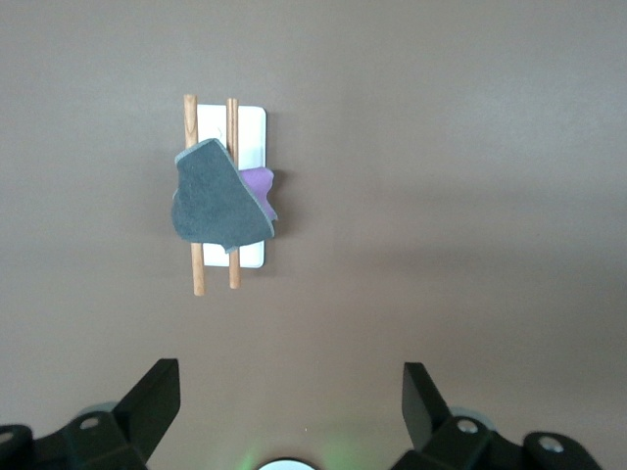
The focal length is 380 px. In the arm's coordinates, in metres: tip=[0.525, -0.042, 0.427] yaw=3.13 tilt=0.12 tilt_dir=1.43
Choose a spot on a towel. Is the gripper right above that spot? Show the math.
Towel: at (218, 210)
Where the gripper would land: (314, 222)
Offset right in the image ≈ -0.108 m
Offset up in the image ≈ 0.040 m
Image right, in the arm's axes = (cos(yaw), sin(yaw)) = (cos(3.13), sin(3.13)) = (-1.000, 0.012)
Image up, in the arm's axes = (-sin(yaw), cos(yaw)) = (-0.012, -1.000)
Move = offset right · image right + offset up · image up = -0.108 · (-1.000, 0.012) + 0.040 · (-0.012, -1.000) = (0.108, -0.041) m
Goal = tip + move = (0.525, -0.042) + (0.108, -0.041) = (0.633, -0.083) m
Length of the move = √(0.108² + (-0.041)²) = 0.116 m
Lined up (within 0.02 m)? 0.116 ≥ 0.02, so no
